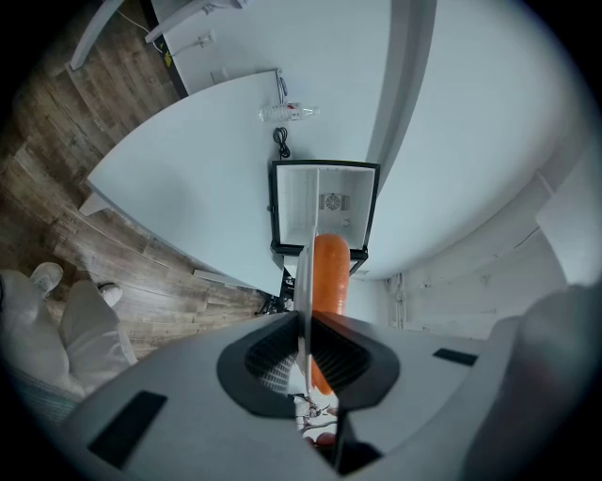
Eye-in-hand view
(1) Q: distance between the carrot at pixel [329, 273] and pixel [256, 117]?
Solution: 609 mm.
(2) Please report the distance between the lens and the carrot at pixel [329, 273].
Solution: 125 mm.
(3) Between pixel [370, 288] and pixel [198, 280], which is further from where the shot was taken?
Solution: Pixel [370, 288].
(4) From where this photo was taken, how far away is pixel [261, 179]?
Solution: 543 mm.
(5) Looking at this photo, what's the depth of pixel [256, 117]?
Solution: 421 mm.
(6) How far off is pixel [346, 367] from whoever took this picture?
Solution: 63 mm.
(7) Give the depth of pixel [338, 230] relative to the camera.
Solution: 853 mm.
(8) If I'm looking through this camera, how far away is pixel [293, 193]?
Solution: 816 mm.
